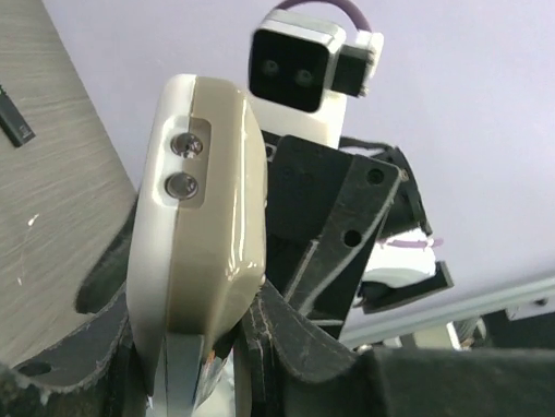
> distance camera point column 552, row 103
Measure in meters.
0.759 m
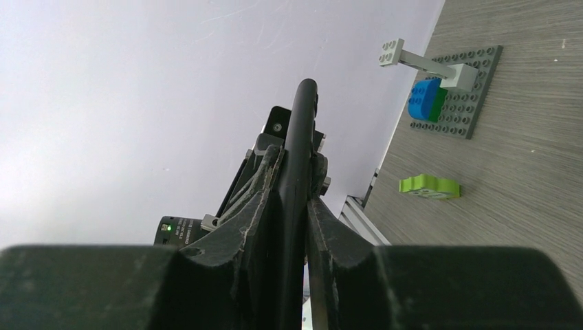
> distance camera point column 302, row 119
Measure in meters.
0.157 m
